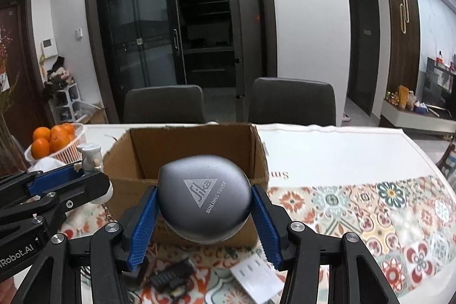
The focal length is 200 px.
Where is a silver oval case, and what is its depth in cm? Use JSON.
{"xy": [204, 195], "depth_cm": 9.8}
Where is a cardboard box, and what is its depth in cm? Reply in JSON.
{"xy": [133, 161], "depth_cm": 36.4}
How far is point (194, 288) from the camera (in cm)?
22.5
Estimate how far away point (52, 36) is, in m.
1.41
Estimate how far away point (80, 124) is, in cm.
62.9
